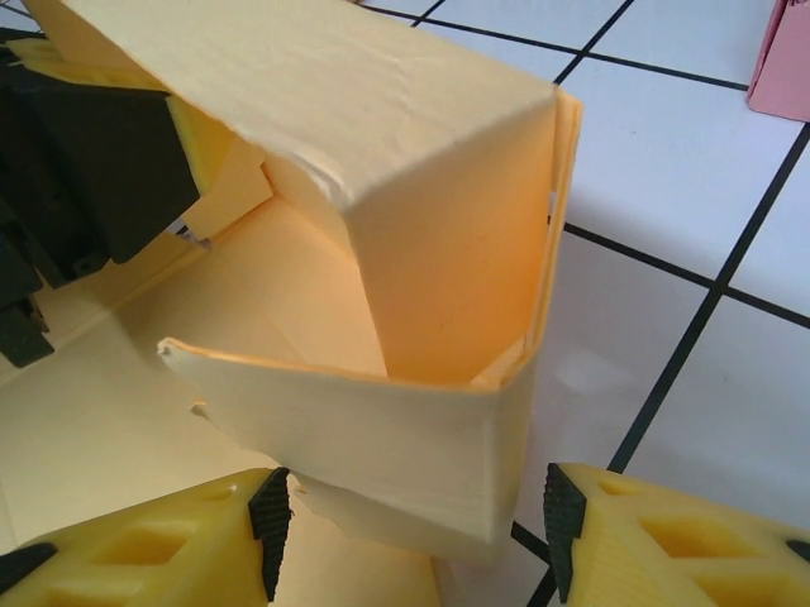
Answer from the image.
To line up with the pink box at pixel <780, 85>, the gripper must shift right.
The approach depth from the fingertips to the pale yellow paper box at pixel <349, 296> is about 10.1 centimeters.
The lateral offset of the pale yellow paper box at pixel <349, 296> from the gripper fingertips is 2.3 centimeters to the left.
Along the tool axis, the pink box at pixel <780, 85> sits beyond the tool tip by 13.5 centimeters.
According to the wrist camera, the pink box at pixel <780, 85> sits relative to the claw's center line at 6.5 centimeters up.
